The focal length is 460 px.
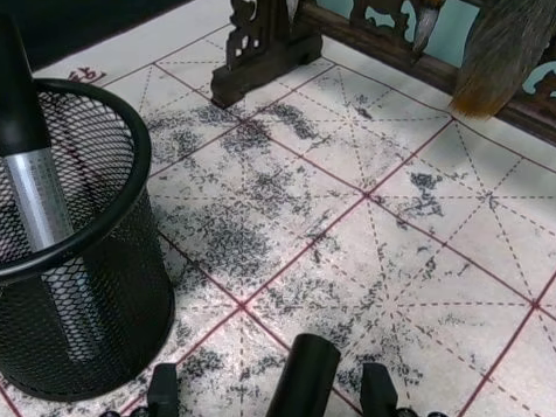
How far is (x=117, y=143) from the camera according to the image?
169 millimetres

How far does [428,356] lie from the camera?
20.2 centimetres

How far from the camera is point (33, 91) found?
15.0cm

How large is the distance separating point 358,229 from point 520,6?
0.119m

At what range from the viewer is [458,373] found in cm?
19.8

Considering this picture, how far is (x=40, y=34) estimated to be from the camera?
14.22 inches

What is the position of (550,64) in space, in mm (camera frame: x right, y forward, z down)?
(123, 218, -65)

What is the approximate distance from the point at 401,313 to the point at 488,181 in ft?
0.365

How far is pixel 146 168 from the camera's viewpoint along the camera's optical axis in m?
0.137

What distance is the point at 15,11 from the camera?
15.14 inches

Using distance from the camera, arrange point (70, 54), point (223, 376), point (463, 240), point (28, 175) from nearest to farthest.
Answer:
point (28, 175) < point (223, 376) < point (463, 240) < point (70, 54)

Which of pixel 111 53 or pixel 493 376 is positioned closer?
pixel 493 376

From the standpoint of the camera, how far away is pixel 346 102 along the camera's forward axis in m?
0.322

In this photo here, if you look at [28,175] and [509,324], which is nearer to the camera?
[28,175]

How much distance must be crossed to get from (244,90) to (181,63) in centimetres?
6.1

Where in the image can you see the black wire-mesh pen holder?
(111, 303)

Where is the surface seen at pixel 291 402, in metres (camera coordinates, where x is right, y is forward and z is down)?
(0.005, 0.169, 0.073)

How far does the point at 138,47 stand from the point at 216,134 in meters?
0.122
